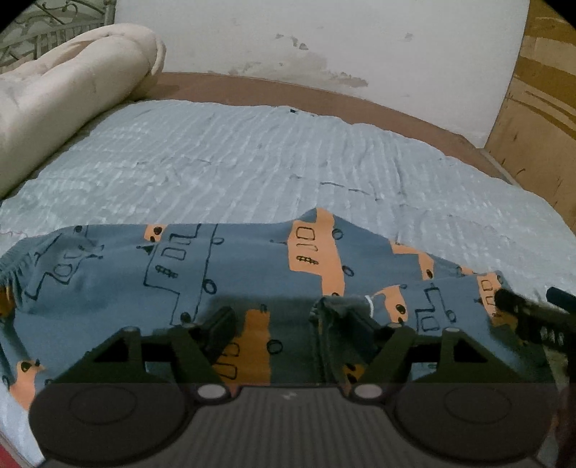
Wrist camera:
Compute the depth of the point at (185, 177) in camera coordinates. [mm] around 281 mm
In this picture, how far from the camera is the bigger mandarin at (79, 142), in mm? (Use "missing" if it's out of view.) missing
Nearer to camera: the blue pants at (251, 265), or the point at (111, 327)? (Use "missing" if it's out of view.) the point at (111, 327)
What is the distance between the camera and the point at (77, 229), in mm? around 166 mm
